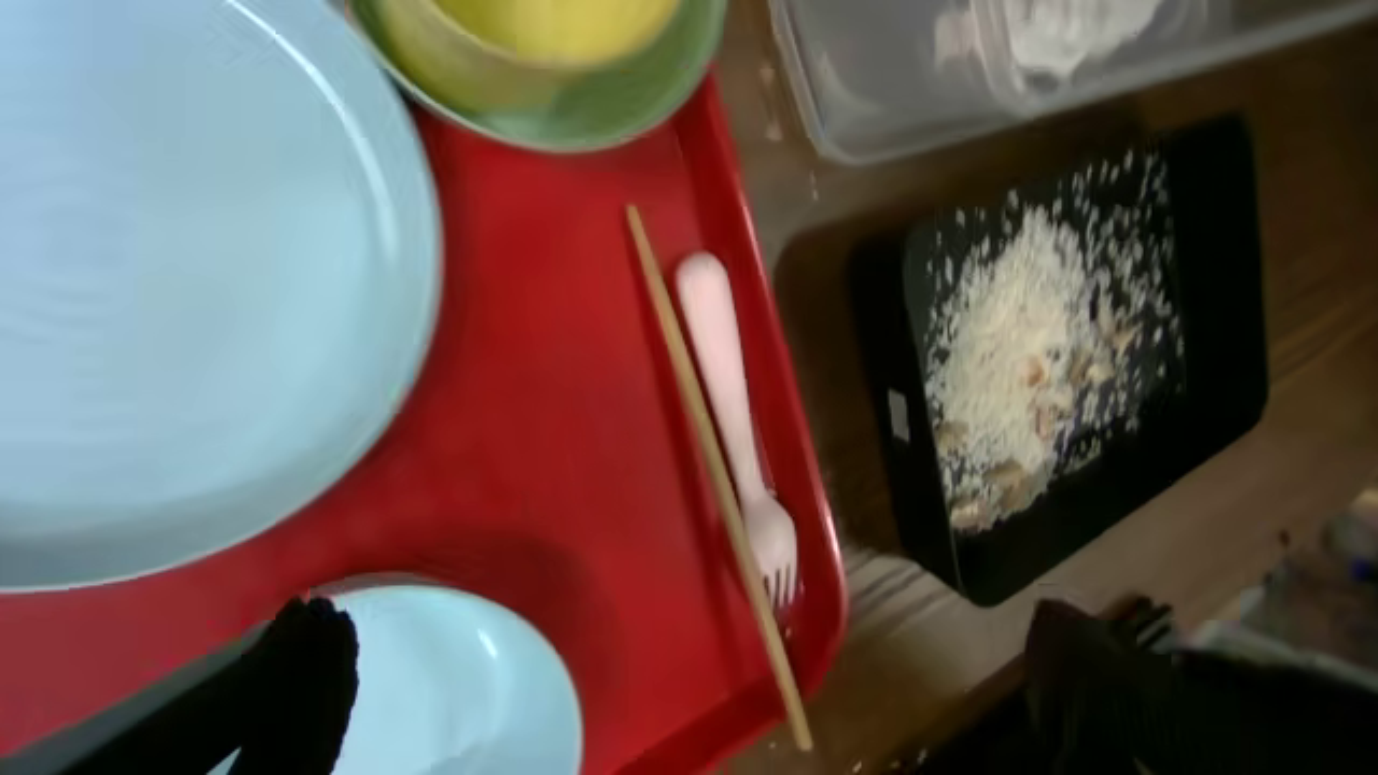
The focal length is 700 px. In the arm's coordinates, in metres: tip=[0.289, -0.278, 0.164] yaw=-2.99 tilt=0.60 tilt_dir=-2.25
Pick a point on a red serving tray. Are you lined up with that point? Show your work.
Red serving tray: pixel (524, 494)
Where the gripper would land if it went straight down: (470, 454)
Gap right in the picture ≈ 0.019 m
Gap up in the picture ≈ -0.016 m
Picture right, in the arm's axes = (cos(yaw), sin(yaw)) = (cos(-2.99), sin(-2.99)) = (-0.989, -0.151)
Picture up, in the arm's axes = (-sin(yaw), cos(yaw)) = (0.151, -0.989)
Move = gap right * picture right + gap up * picture up = 0.019 * (-0.989, -0.151) + (-0.016) * (0.151, -0.989) = (-0.021, 0.013) m
Goal = tip + move = (0.289, -0.278) + (-0.021, 0.013) = (0.268, -0.265) m
Length of the move = sqrt((-0.021)^2 + 0.013^2) = 0.025 m
Lined up (within 0.02 m)? 0.025 >= 0.02, so no
